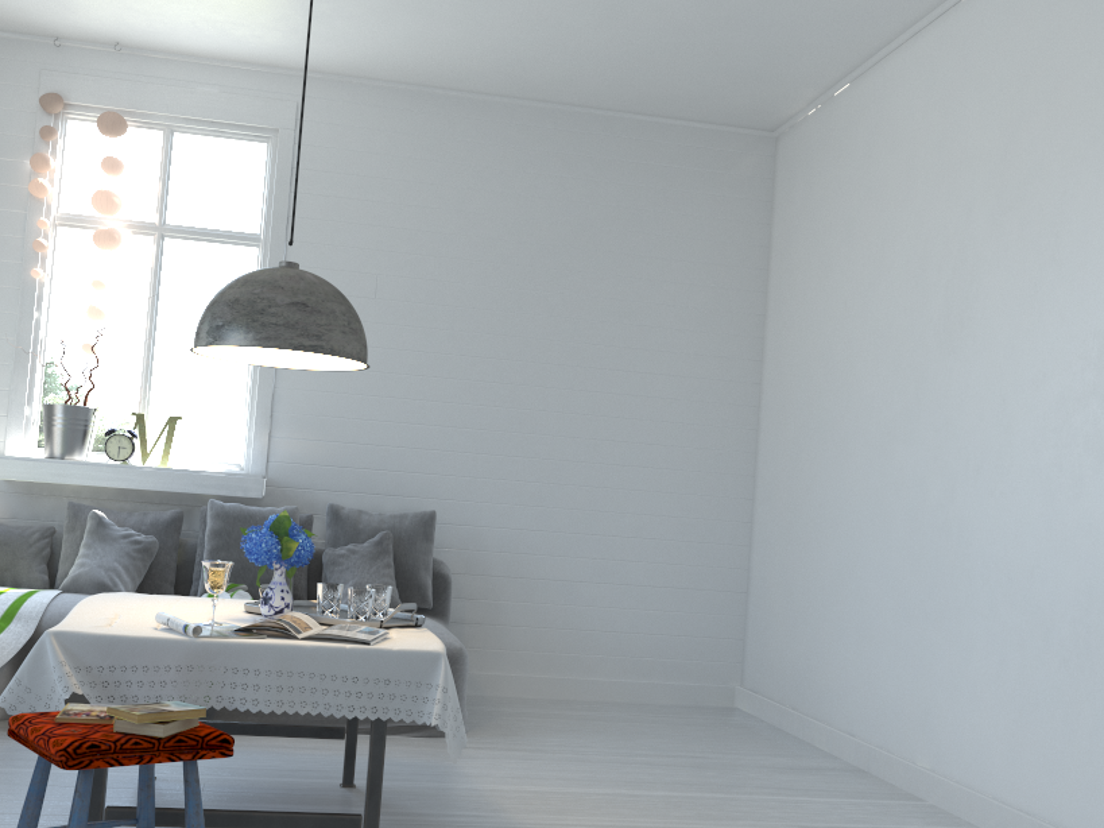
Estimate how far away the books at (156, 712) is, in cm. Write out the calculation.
Edge pixels: (112, 715), (206, 709)
Real size ≈ 22.5 cm
Size in the image = √((206 - 112)² + (715 - 709)²) = 94 px
Focal length ≈ 1200 px
Distance = focal length · real size / size in the image = 1200 · 22.5 / 94 = 287.2 cm
